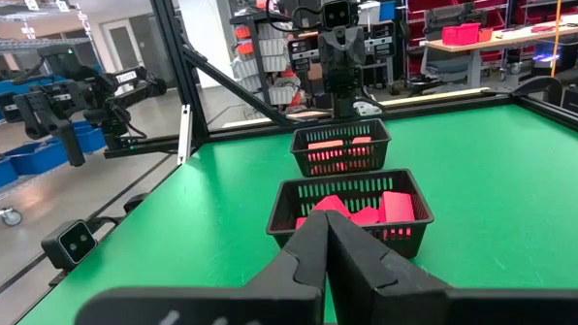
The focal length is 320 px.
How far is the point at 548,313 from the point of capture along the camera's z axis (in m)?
0.034

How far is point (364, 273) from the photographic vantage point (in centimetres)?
6.4

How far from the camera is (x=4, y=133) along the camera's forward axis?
9.470 ft

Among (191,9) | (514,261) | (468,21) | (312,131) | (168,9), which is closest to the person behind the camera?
(514,261)

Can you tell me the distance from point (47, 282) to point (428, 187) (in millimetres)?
2043

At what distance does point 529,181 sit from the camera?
38.1 centimetres

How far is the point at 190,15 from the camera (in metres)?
4.566

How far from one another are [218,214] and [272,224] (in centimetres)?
16.4

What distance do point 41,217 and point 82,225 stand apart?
2.647 metres

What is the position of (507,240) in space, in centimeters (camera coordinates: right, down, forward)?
(21.3, 7.5, 30.0)

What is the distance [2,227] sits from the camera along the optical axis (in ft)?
7.866

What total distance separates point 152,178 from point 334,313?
9.261 ft

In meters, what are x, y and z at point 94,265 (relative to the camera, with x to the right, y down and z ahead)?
(-0.234, 0.124, 0.376)

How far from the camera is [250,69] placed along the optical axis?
2.537 m

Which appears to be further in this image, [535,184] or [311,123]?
[311,123]

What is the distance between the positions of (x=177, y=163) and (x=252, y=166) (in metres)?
0.182

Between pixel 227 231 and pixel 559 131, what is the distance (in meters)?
0.529

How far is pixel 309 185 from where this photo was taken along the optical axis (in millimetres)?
376

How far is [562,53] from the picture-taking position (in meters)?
2.866

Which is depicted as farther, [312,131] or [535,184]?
[312,131]

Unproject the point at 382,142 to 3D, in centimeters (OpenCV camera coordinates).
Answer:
(13.3, -2.9, 44.7)

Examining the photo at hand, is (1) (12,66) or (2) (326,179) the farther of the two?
(1) (12,66)

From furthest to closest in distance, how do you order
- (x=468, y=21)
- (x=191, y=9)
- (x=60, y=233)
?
(x=191, y=9), (x=468, y=21), (x=60, y=233)
